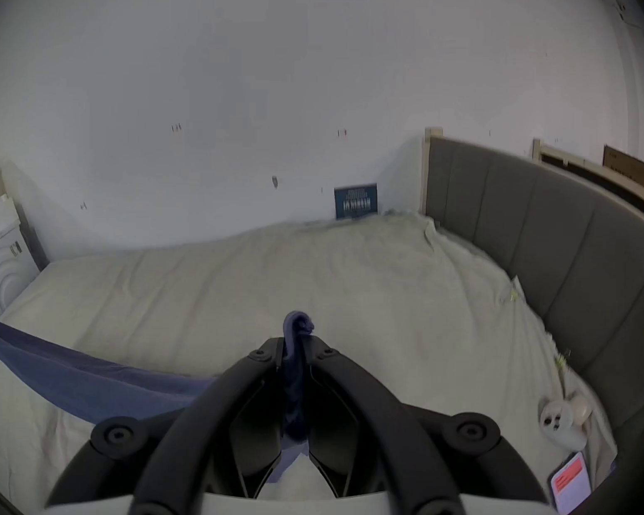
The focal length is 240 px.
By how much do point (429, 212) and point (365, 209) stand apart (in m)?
0.266

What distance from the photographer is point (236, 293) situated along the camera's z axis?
1.897 feet

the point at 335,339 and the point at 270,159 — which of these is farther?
the point at 270,159

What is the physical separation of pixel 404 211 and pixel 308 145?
0.458 m

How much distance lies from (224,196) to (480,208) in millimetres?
878

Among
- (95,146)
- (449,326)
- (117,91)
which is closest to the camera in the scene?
(449,326)

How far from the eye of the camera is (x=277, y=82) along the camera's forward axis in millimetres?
661

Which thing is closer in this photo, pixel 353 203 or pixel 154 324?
pixel 154 324

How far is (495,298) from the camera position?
0.445 meters

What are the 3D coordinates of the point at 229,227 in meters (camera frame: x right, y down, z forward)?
(-0.379, -0.120, 0.922)

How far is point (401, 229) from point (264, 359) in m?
0.764

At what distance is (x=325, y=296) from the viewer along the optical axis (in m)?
0.543

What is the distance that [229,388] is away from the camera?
65 millimetres

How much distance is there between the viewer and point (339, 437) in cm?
6.9

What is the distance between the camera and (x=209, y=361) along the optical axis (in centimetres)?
40.1

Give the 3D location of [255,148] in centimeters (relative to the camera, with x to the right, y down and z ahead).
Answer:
(-23.8, -39.7, 77.5)

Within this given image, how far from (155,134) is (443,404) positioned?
1.136 m

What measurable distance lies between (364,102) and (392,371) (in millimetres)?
846

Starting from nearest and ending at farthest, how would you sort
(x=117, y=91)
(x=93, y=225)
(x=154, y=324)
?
(x=154, y=324) < (x=117, y=91) < (x=93, y=225)

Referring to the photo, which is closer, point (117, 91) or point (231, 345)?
point (231, 345)

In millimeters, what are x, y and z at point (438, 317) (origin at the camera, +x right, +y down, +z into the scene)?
(240, 125, 445)

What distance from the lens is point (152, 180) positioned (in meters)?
0.755

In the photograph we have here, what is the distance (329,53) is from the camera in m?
0.628
